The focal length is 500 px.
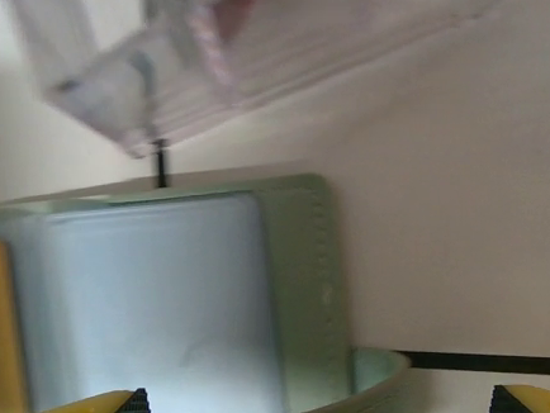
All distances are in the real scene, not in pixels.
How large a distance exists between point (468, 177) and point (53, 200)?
0.11 m

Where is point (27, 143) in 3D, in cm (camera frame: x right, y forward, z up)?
(-6.8, 14.4, 1.7)

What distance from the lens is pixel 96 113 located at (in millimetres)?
135

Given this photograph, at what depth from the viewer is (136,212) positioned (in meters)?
0.13

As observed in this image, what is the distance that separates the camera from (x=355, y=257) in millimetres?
115

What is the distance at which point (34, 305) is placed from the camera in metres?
0.14

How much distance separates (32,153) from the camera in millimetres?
143

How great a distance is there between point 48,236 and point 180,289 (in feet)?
0.14

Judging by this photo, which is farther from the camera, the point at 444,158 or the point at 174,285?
the point at 174,285

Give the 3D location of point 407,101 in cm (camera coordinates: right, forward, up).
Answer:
(2.9, 10.9, 2.3)

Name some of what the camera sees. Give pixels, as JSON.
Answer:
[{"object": "clear box", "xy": [256, 23]}]

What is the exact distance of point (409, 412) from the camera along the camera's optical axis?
0.11 meters

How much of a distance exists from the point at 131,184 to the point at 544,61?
101 millimetres

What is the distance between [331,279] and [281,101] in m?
0.04

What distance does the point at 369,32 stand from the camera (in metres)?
0.11

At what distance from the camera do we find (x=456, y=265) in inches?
4.23
